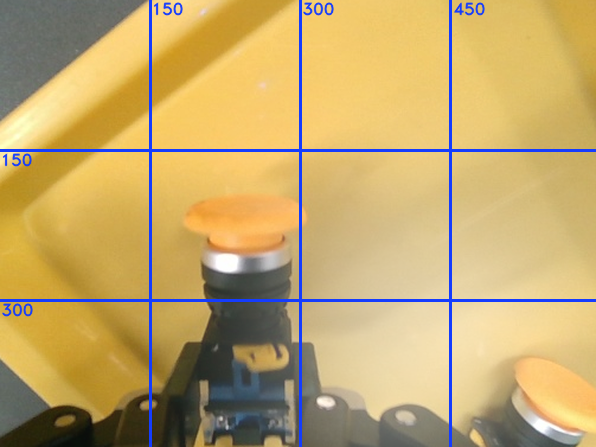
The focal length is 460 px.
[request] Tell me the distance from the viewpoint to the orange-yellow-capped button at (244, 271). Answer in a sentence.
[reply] The camera is separated from the orange-yellow-capped button at (244, 271) by 14.0cm.
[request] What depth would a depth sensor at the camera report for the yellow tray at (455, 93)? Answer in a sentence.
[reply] The yellow tray at (455, 93) lies at roughly 17.8cm from the camera.
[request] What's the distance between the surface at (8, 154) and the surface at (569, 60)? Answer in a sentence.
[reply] The direct distance between the surface at (8, 154) and the surface at (569, 60) works out to 20.5cm.
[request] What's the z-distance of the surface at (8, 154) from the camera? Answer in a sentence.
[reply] The range from the camera to the surface at (8, 154) is 14.6cm.
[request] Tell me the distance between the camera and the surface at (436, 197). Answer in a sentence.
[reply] Seen from the camera, the surface at (436, 197) lies at a depth of 19.2cm.
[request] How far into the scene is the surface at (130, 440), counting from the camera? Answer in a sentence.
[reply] From the viewpoint of this photo, the surface at (130, 440) is 10.3cm away.
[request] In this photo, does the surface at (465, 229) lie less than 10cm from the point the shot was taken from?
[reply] No
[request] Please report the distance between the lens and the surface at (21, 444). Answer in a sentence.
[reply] The surface at (21, 444) has a depth from the camera of 10.1cm.
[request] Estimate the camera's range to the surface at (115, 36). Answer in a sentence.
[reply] The surface at (115, 36) has a depth from the camera of 13.4cm.
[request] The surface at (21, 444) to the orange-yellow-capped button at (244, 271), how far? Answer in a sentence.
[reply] From the surface at (21, 444) to the orange-yellow-capped button at (244, 271) it is 7.0cm.
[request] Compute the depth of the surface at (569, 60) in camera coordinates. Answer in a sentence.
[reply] From where the picture was taken, the surface at (569, 60) is about 17.8cm away.
